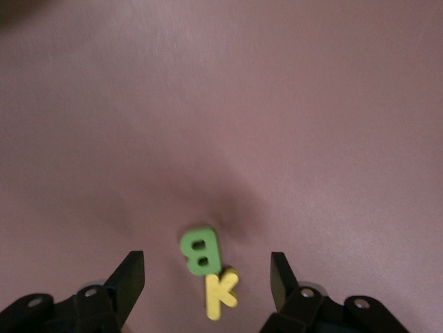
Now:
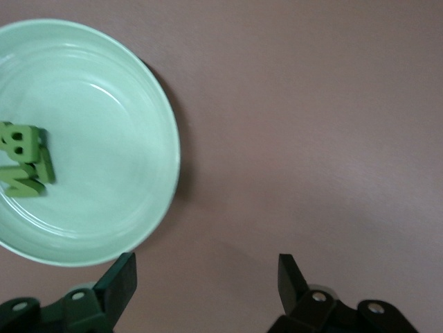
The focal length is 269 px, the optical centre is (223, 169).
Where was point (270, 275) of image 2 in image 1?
[129, 142]
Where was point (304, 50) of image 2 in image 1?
out of view
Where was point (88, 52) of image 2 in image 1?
out of view
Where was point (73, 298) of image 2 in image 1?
on the gripper
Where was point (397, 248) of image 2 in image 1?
[305, 168]
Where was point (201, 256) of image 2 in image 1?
[48, 79]
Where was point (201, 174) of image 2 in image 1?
out of view
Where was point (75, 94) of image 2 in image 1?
out of view
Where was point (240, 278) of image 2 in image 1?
[88, 131]
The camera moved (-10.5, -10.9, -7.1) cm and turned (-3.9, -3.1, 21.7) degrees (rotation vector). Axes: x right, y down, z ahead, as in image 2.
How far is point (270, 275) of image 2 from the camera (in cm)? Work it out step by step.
Match in image 1: (129, 142)
Lens distortion: small
With the camera's turn undone = (129, 142) rotated by (3.9, 3.1, -21.7) degrees = (138, 158)
Parallax in x = 138 - 270 = -132 px
Pixels from centre = 138 - 223 = -85 px
Depth = (focal length * move right - pixels from centre * move ahead) / parallax = (269 * (-10.5) - (-85) * (-7.1)) / (-132) = (-2824.5 - 603.5) / (-132) = -3428 / (-132) = 26.0 cm
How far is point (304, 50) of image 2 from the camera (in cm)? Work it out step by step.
Match in image 1: out of view, so can't triangulate
Depth by eye: about 22.4 cm
